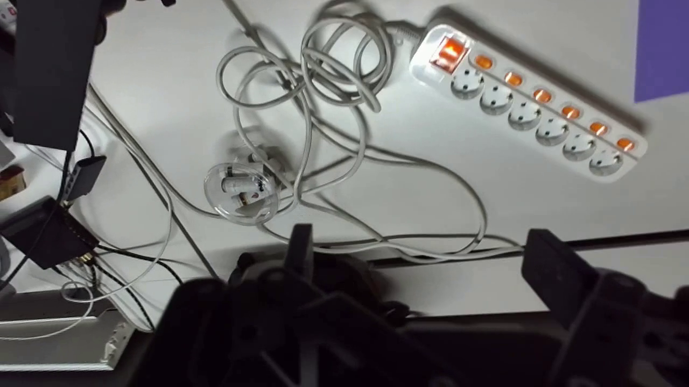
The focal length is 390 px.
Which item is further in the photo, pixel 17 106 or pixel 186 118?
pixel 186 118

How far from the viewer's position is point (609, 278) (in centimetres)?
11.7

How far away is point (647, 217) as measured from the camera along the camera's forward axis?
0.591 meters

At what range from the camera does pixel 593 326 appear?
0.089m

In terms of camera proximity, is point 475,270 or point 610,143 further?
point 475,270

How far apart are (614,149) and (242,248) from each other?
63.4 cm

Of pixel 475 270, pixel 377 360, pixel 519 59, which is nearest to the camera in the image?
pixel 377 360

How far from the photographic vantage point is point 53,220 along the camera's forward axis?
0.781 metres

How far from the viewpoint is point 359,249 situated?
28.18 inches

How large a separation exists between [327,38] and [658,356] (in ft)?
1.578

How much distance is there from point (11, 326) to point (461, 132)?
1.200m

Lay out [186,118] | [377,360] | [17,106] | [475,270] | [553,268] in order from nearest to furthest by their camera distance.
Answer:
[377,360], [553,268], [17,106], [186,118], [475,270]

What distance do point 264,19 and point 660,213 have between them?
0.629 meters

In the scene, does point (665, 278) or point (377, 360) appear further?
point (665, 278)

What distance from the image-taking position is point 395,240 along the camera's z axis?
27.53 inches

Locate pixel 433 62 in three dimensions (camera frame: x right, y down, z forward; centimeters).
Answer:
(10.2, -15.9, 46.8)

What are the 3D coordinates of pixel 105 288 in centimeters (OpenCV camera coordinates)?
(-57.0, 22.0, 93.5)

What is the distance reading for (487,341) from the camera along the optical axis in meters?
0.093

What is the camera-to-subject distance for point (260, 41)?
0.528m

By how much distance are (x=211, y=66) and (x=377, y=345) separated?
1.849ft

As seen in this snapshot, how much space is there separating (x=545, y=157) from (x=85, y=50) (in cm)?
54.9

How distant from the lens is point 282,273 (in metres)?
0.116

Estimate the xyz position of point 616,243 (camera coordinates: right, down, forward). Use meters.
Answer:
(0.430, 0.077, 0.631)
